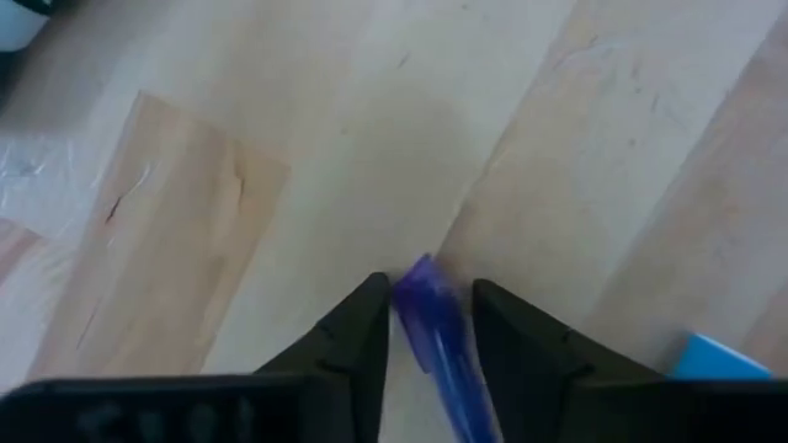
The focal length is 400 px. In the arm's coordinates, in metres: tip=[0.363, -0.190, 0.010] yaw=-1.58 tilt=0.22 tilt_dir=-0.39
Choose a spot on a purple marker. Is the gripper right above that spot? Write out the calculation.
Purple marker: pixel (430, 326)
Spot straight below the gripper: (434, 294)
Gap right in the image ≈ -0.003 m
Gap up in the image ≈ -0.005 m
Image right, in the arm's axes = (cos(yaw), sin(yaw)) = (cos(-1.58), sin(-1.58)) = (-0.009, -1.000)
Image up, in the arm's axes = (-sin(yaw), cos(yaw)) = (1.000, -0.009)
Move = gap right × image right + gap up × image up = -0.003 × (-0.009, -1.000) + (-0.005) × (1.000, -0.009) = (-0.005, 0.003) m
New position = tip + move = (0.363, -0.190) + (-0.005, 0.003) = (0.358, -0.187) m
Distance to move = √((-0.005)² + 0.003²) = 0.006 m
Lined up (within 0.02 m)? 0.006 < 0.02, so yes
